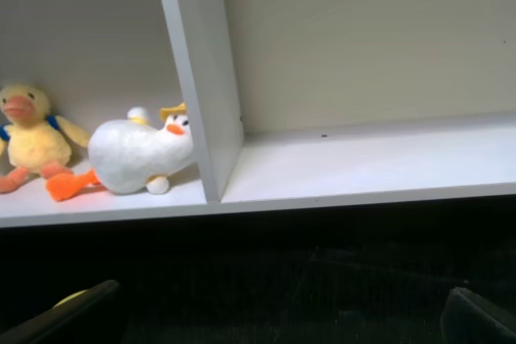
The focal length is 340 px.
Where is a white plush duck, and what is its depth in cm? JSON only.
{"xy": [140, 153], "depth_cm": 32.3}
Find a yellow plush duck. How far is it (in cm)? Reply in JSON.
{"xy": [32, 137], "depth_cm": 39.4}
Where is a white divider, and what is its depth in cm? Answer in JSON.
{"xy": [197, 21], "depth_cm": 28.9}
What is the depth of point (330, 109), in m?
0.466
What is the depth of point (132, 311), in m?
0.327
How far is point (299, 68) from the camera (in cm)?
44.1
